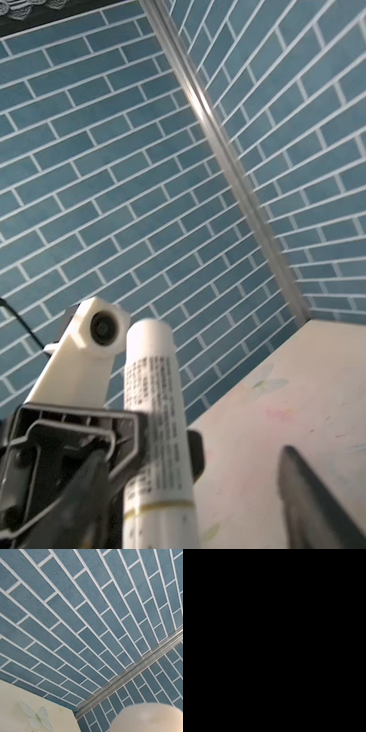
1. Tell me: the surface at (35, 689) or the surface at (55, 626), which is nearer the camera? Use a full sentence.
Comparing the surface at (35, 689) and the surface at (55, 626), the smaller distance from the camera belongs to the surface at (55, 626).
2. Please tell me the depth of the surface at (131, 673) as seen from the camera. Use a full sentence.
The estimated depth of the surface at (131, 673) from the camera is 32.5 in.
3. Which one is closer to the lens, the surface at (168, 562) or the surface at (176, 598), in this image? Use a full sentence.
Out of the surface at (168, 562) and the surface at (176, 598), closest to the camera is the surface at (168, 562).
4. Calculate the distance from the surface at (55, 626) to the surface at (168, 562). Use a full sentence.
The actual distance between the surface at (55, 626) and the surface at (168, 562) is close to 13.5 in.
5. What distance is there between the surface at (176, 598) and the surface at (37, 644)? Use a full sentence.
From the surface at (176, 598) to the surface at (37, 644) it is 17.4 in.
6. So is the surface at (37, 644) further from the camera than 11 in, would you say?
Yes.
